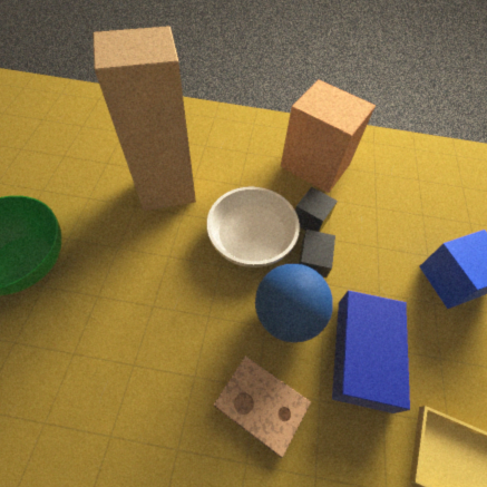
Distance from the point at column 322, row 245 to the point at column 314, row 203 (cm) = 4.6
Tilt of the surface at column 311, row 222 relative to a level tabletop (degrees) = 89
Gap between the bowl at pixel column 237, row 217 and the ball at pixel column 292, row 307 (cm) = 1.5
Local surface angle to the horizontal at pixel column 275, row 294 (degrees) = 36
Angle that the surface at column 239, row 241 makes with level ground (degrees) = 0
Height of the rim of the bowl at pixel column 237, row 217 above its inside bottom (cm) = 1.8
